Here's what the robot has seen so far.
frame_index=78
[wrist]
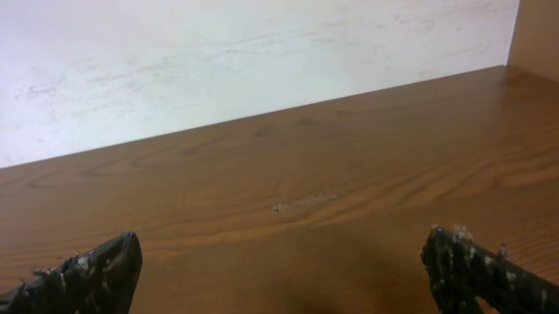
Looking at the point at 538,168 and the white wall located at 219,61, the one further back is the white wall located at 219,61.
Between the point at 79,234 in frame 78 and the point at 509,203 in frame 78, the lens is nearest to the point at 509,203 in frame 78.
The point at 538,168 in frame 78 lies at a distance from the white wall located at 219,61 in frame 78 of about 0.517 m.
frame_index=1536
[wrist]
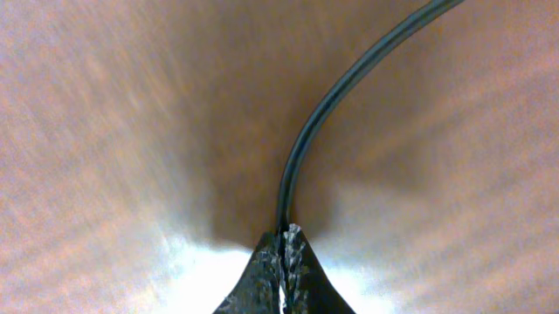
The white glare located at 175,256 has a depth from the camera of 0.106 m.
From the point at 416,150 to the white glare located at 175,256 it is 0.095 m.
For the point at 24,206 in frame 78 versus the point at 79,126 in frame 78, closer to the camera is the point at 24,206 in frame 78.
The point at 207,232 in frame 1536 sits 0.104 m from the camera.
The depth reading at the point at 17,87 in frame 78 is 0.547 m.
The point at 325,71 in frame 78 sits 0.586 m from the camera.
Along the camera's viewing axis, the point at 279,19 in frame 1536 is 0.088 m out.
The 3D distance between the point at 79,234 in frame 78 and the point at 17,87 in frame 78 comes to 0.374 m.
